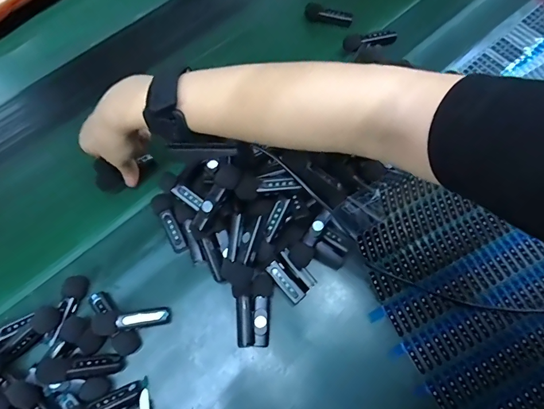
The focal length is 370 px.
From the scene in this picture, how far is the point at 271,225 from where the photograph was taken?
344mm

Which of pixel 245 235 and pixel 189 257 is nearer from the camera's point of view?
pixel 245 235

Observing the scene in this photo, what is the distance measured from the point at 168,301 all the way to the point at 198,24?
829 millimetres

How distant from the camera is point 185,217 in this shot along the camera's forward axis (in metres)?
0.377

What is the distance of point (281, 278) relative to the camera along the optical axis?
35.6 cm

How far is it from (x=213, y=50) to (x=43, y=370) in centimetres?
90.1

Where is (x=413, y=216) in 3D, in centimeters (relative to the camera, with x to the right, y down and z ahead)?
(13.9, 1.2, 36.8)

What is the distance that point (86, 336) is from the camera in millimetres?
344

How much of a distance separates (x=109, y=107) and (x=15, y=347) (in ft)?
0.777

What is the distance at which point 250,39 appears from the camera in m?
1.030

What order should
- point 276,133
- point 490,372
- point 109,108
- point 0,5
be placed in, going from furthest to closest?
point 0,5 → point 490,372 → point 109,108 → point 276,133

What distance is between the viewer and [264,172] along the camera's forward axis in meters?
0.354

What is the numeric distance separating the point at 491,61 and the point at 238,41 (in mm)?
730

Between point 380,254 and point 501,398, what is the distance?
0.162 m

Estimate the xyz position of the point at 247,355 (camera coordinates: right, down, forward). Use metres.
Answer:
(-0.023, 0.140, 0.347)

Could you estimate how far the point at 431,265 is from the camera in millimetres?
370

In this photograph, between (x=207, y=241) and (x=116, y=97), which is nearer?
(x=116, y=97)

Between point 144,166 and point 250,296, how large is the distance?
0.608ft

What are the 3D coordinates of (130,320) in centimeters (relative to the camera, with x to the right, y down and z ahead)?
(-12.8, 10.5, 33.9)

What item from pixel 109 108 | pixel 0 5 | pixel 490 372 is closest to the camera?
pixel 109 108

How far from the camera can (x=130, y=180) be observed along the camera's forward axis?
395 mm

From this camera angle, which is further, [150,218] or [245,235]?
[150,218]

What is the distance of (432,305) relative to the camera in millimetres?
358
